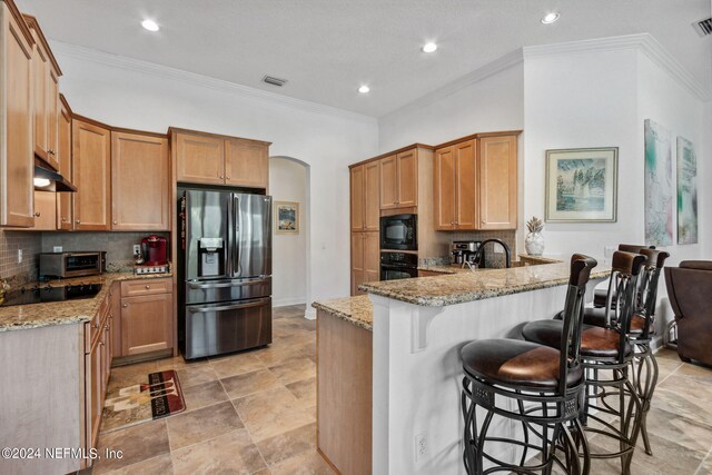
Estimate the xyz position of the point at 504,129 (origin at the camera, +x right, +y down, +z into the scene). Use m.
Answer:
(1.70, -1.24, 3.98)

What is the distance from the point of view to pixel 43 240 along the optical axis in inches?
134

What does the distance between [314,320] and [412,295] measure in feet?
13.4

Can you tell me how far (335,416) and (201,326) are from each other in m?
2.30

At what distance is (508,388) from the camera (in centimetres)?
124

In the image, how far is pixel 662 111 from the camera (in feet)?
12.9

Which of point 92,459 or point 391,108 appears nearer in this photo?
point 92,459

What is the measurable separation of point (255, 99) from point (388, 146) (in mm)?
2153

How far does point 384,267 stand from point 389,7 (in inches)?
117

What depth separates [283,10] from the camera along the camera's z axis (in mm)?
3008

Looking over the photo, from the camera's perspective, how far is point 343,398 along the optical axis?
172 cm

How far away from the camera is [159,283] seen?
3.53 metres

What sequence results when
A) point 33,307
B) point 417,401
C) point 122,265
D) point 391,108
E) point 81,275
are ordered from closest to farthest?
1. point 417,401
2. point 33,307
3. point 81,275
4. point 122,265
5. point 391,108

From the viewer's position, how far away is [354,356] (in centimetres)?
163

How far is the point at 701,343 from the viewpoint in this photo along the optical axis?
338 cm

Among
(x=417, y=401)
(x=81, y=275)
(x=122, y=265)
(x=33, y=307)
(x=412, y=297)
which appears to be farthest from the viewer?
(x=122, y=265)

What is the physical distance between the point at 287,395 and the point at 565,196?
3309 millimetres

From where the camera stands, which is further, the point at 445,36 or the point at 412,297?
the point at 445,36

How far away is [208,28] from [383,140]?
3123 millimetres

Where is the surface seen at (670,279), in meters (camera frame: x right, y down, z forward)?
(3.23, 0.43, 3.57)

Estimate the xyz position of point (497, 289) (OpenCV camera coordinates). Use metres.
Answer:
(0.56, 0.21, 1.37)

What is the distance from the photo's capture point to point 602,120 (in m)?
3.51
